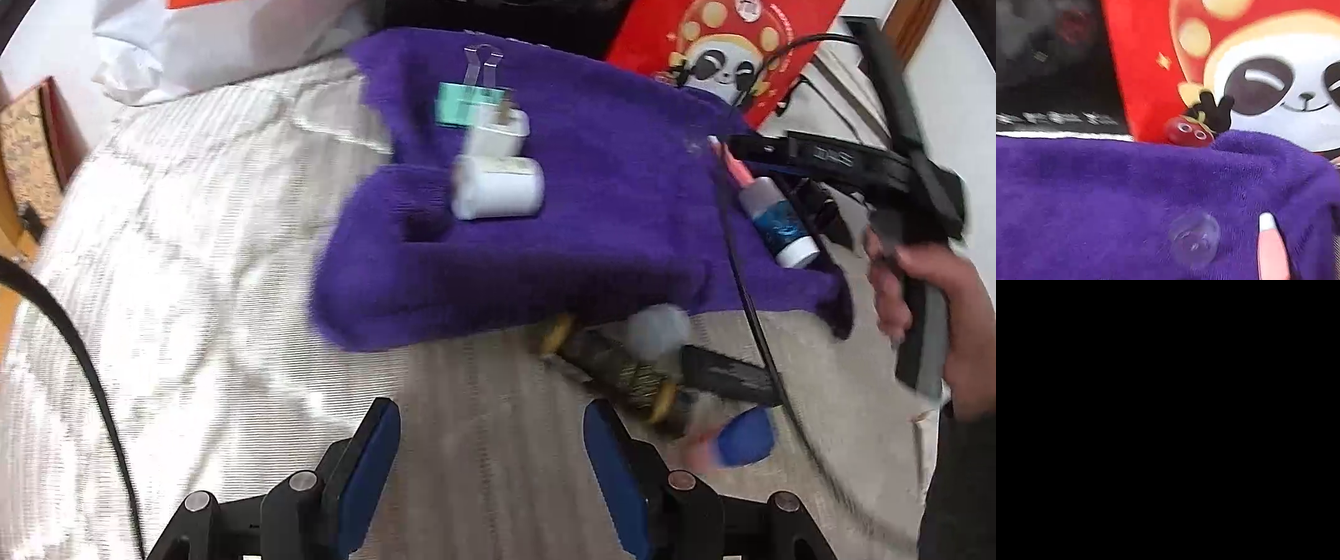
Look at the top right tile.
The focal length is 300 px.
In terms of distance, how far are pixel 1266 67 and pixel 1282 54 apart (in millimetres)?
12

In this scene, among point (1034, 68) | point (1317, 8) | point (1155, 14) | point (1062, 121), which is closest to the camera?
point (1317, 8)

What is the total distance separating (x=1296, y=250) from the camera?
14.2cm

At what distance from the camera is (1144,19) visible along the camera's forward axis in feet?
0.511

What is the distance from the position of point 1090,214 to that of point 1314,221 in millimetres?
136

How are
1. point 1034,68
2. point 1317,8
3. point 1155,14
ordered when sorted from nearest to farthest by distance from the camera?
point 1317,8 < point 1155,14 < point 1034,68

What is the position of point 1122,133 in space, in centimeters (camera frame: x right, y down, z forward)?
(-3.7, -0.6, 23.9)

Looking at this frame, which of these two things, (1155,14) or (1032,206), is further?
(1032,206)

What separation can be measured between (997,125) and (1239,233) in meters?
0.244

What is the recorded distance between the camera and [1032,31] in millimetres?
187

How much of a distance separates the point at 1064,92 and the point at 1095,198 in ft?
0.297

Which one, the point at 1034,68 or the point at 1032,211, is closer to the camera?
the point at 1032,211

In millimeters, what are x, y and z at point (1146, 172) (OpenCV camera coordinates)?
(-13, 20, 179)

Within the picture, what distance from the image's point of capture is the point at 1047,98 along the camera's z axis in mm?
229

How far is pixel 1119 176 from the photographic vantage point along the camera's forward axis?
18.5 centimetres

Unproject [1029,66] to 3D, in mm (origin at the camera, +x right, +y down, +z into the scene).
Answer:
(-107, -62, 209)

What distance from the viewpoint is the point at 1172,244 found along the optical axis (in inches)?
6.42

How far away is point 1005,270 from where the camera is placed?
0.514 feet

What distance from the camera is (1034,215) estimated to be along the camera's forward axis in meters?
0.185

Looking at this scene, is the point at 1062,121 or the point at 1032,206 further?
the point at 1062,121

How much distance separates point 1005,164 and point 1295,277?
8.33 inches

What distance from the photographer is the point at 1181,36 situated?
0.156 meters

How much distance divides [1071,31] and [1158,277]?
6.53 inches
